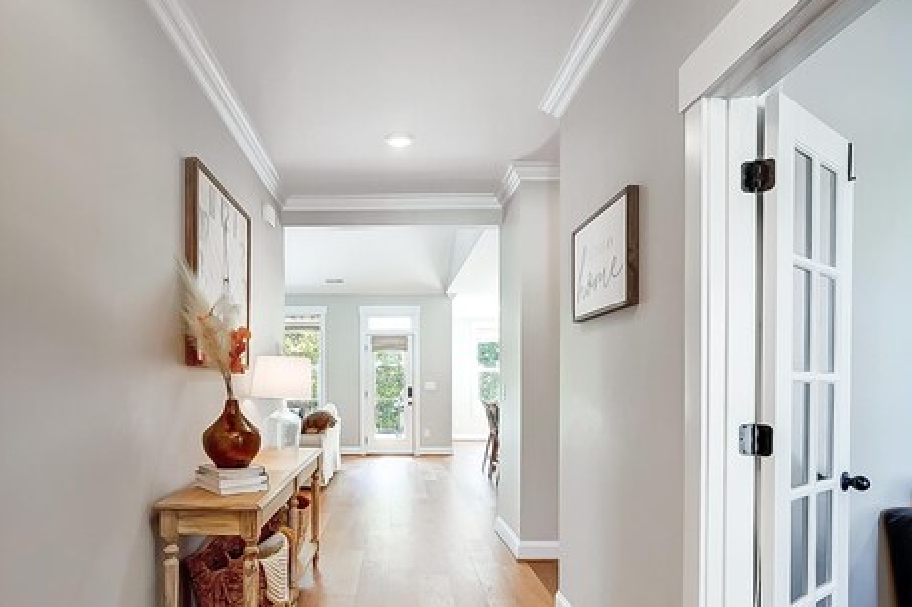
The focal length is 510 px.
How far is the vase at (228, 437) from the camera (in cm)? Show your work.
Edge pixels: (231, 398), (231, 468)
Actual size ≈ 26.8 cm
Size in pixels = 468 - 398 = 70 px
Depth = focal length · actual size / size in pixels = 510 · 26.8 / 70 = 195.3 cm
